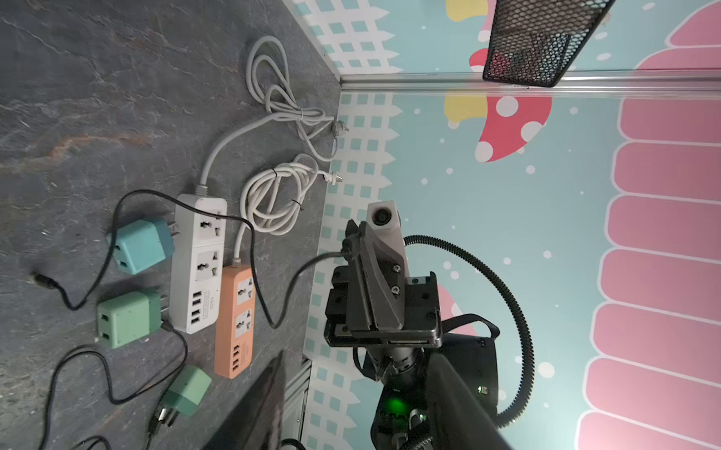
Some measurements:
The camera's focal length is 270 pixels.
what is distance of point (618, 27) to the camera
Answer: 468 millimeters.
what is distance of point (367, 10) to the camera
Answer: 510 millimeters.
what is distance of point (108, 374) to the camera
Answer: 268 millimeters.
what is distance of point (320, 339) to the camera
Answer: 759 millimeters.
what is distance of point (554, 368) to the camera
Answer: 592 millimeters.
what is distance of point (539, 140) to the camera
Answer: 625 millimeters.
